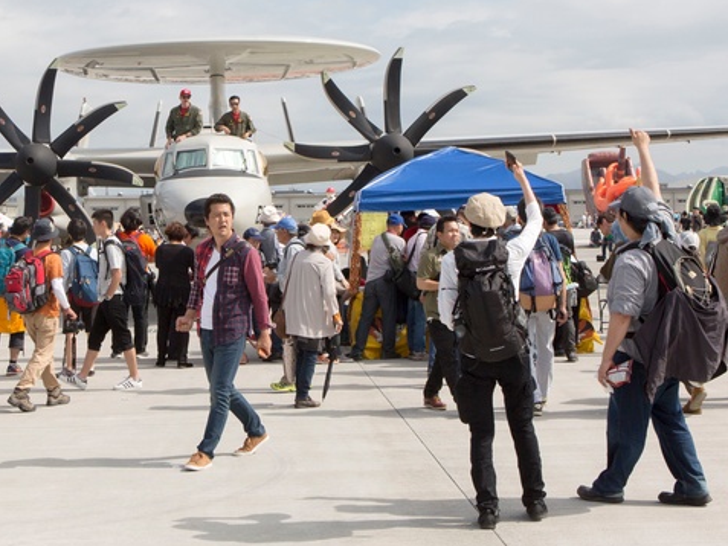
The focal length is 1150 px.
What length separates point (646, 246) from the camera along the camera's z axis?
5.99 metres

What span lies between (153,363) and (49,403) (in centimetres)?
359

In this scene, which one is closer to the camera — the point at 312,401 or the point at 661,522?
the point at 661,522

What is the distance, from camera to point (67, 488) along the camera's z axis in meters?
6.57

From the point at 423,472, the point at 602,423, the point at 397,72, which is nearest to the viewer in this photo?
the point at 423,472

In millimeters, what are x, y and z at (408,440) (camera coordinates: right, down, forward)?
(304, 1171, 8174)

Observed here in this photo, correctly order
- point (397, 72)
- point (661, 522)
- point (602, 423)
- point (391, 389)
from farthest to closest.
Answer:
point (397, 72), point (391, 389), point (602, 423), point (661, 522)

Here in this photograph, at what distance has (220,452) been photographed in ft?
25.4

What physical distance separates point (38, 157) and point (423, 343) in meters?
13.6

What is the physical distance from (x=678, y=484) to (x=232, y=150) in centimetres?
1571

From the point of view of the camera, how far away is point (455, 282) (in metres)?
6.35

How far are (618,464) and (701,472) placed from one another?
1.33ft

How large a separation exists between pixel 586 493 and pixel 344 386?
495 centimetres

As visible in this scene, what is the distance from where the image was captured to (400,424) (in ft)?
28.9

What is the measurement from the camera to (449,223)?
27.4 ft

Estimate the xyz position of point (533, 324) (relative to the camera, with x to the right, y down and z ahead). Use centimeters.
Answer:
(126, 38, 886)

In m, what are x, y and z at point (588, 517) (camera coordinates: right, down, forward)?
(1.12, 1.23, 5.96)

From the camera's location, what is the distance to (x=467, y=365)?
5844 mm

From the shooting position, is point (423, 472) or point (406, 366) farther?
point (406, 366)

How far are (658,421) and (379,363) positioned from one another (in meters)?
7.02

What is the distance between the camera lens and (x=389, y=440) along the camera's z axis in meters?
8.17

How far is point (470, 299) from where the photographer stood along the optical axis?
5752 millimetres

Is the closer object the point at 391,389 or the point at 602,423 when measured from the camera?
the point at 602,423
